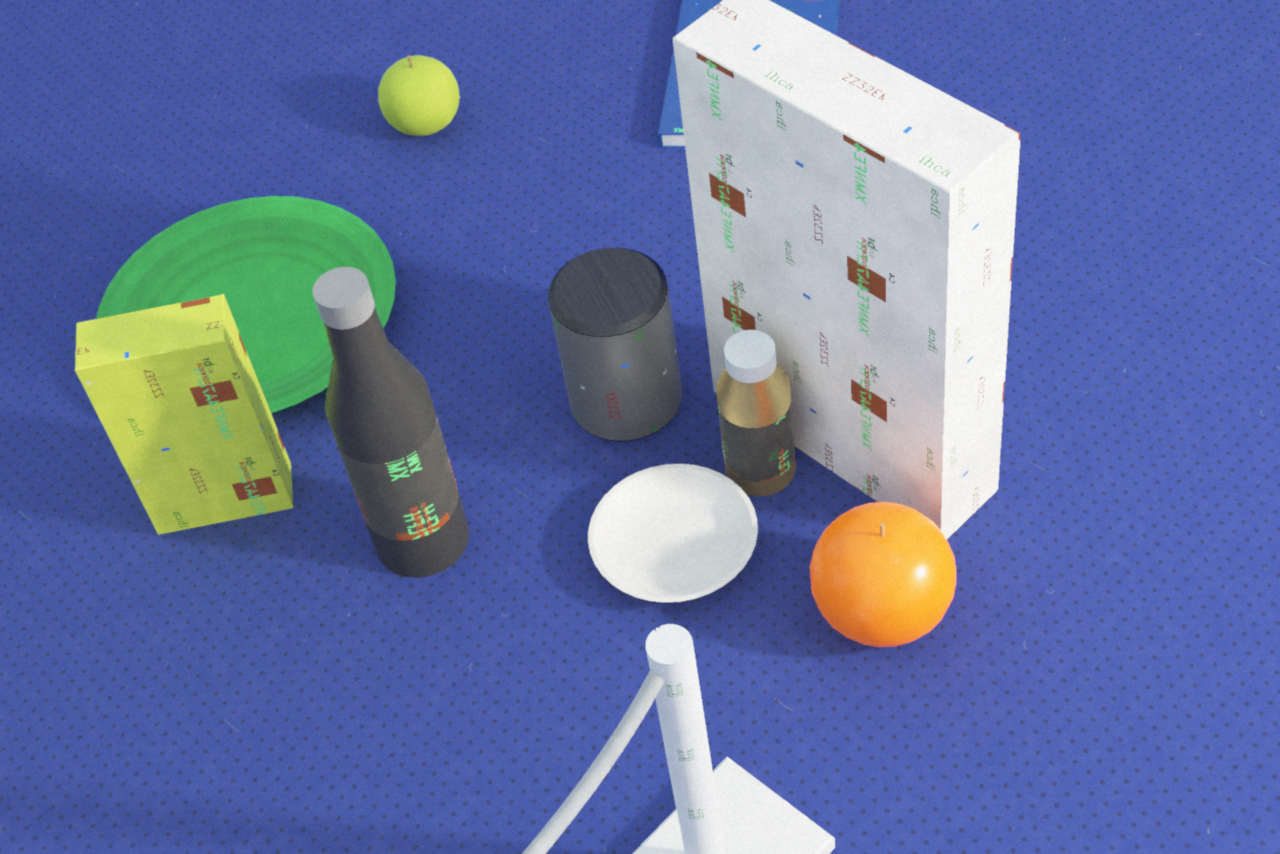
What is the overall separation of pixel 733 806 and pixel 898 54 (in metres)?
0.644

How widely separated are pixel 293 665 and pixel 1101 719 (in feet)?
1.558

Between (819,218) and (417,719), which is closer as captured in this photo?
(819,218)

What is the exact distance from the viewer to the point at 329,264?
4.499 ft

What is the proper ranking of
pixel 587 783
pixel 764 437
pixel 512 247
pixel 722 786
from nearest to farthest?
pixel 587 783, pixel 722 786, pixel 764 437, pixel 512 247

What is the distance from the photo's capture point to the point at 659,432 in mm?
1254

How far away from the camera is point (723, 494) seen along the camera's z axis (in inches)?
47.31

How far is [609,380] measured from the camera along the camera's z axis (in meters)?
1.200

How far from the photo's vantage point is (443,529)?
1177 mm

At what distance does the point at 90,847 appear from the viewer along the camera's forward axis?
3.629 feet

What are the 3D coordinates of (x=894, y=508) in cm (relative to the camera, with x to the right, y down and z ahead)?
(14.5, 4.7, 110.9)

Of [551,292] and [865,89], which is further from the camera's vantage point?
[551,292]

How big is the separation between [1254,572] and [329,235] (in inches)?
26.24

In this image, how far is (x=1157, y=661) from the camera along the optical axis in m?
1.110

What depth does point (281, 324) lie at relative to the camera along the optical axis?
1344 millimetres

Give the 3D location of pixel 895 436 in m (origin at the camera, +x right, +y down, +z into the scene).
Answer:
(0.149, 0.006, 1.133)

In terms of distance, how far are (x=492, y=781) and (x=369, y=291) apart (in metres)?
0.288
